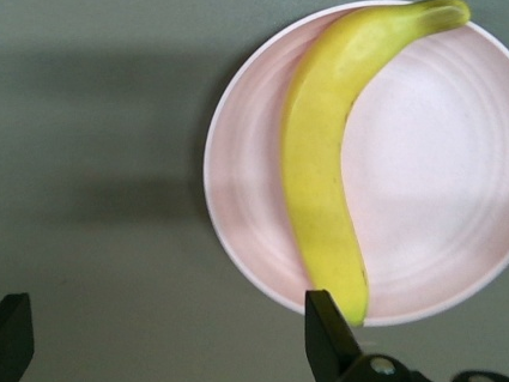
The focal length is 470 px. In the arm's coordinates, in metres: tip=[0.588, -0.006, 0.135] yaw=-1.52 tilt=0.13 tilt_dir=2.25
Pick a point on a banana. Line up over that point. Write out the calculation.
Banana: at (322, 153)
Going straight down, the gripper lands at: (203, 181)
Offset right in the image ≈ 0.070 m
Offset up in the image ≈ 0.029 m
Image right, in the arm's axes = (cos(yaw), sin(yaw)) = (cos(-1.52), sin(-1.52)) = (0.051, -0.999)
Image up, in the arm's axes = (-sin(yaw), cos(yaw)) = (0.999, 0.051)
Move = offset right * image right + offset up * image up = 0.070 * (0.051, -0.999) + 0.029 * (0.999, 0.051) = (0.033, -0.068) m
Target = tip + move = (0.588, -0.006) + (0.033, -0.068) = (0.621, -0.074) m
Length of the move = sqrt(0.033^2 + (-0.068)^2) = 0.076 m
Lined up before moving (within 0.02 m)? 0.076 >= 0.02, so no
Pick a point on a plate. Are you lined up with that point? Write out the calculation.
Plate: at (448, 179)
Going straight down, the gripper lands at: (203, 181)
Offset right in the image ≈ 0.151 m
Offset up in the image ≈ 0.006 m
Image right, in the arm's axes = (cos(yaw), sin(yaw)) = (cos(-1.52), sin(-1.52)) = (0.051, -0.999)
Image up, in the arm's axes = (-sin(yaw), cos(yaw)) = (0.999, 0.051)
Move = offset right * image right + offset up * image up = 0.151 * (0.051, -0.999) + 0.006 * (0.999, 0.051) = (0.014, -0.151) m
Target = tip + move = (0.588, -0.006) + (0.014, -0.151) = (0.602, -0.157) m
Length of the move = sqrt(0.014^2 + (-0.151)^2) = 0.152 m
Lined up (within 0.02 m)? 0.152 >= 0.02, so no
